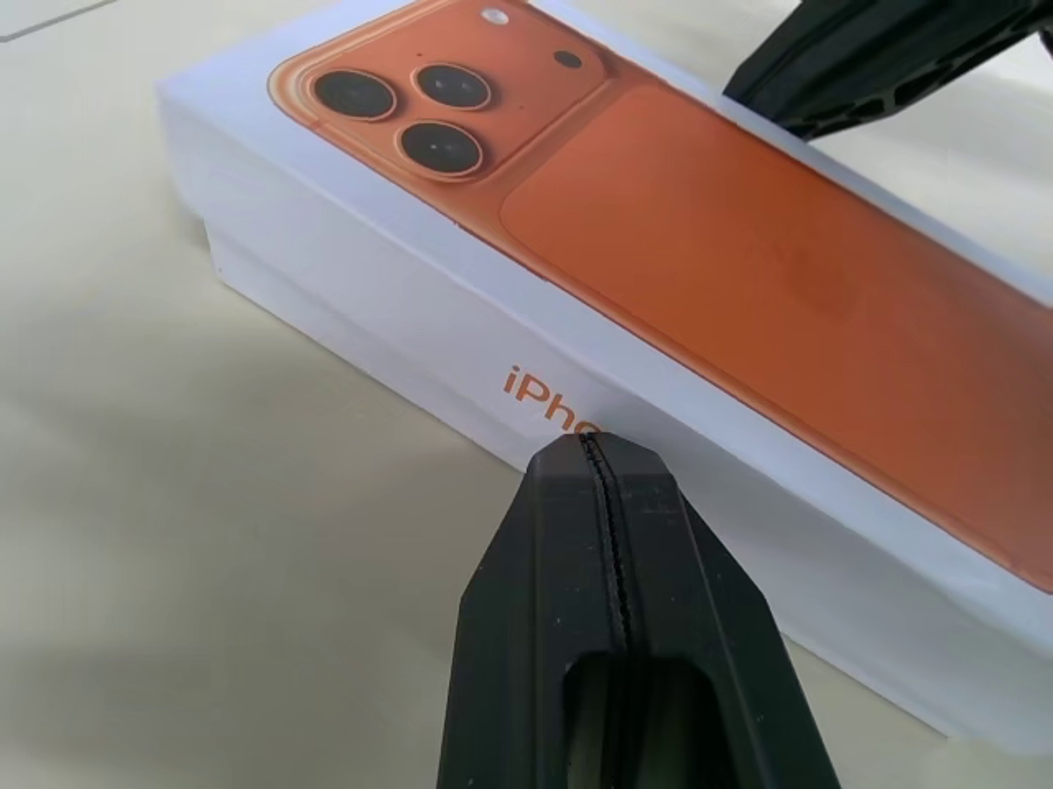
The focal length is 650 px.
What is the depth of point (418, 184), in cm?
9.8
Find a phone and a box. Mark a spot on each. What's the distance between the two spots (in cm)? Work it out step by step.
Phone: pixel (547, 127), depth ≈ 11.7 cm
Box: pixel (316, 237), depth ≈ 10.0 cm
Offset in the image plane ≈ 4.3 cm
Depth offset = 11.7 − 10.0 = 1.7 cm
Total distance = √(offset in the image plane² + depth offset²) = √(4.3² + 1.7²) = 4.6 cm
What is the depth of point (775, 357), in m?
0.098
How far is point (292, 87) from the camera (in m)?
0.104
